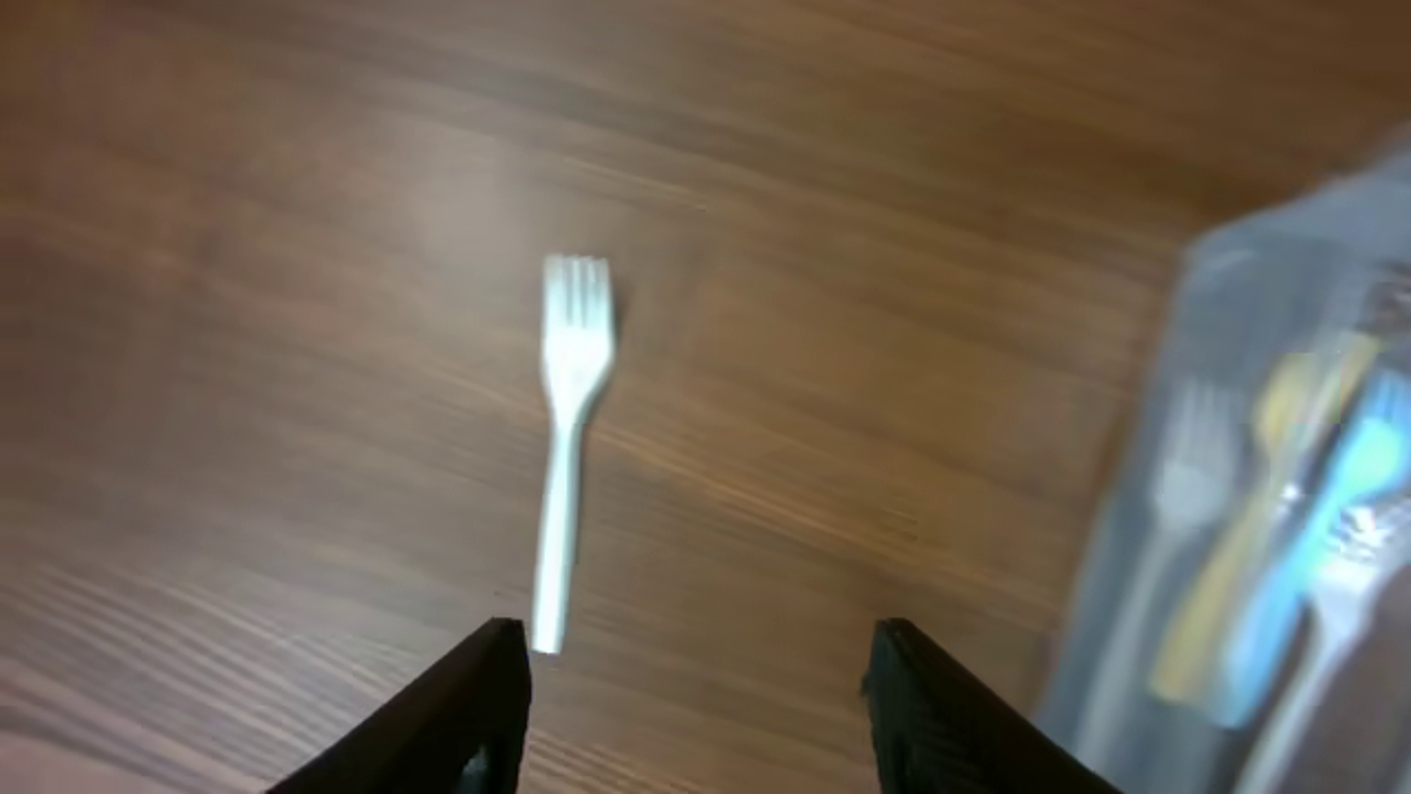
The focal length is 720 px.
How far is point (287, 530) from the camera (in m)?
0.31
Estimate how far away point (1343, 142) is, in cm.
28.5
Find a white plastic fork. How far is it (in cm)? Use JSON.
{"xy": [576, 274], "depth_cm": 30.0}
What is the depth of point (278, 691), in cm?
31.5
